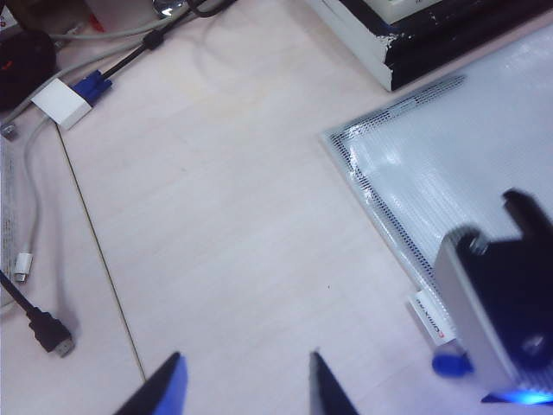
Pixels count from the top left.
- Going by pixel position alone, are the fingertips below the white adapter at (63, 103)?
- Yes
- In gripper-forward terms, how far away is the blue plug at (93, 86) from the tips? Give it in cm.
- Around 38.8 centimetres
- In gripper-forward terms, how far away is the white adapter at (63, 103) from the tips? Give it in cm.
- Around 37.0 centimetres
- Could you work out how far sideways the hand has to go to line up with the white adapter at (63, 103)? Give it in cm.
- 23.8 centimetres left
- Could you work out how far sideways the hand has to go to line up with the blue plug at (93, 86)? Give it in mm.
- 208 millimetres left
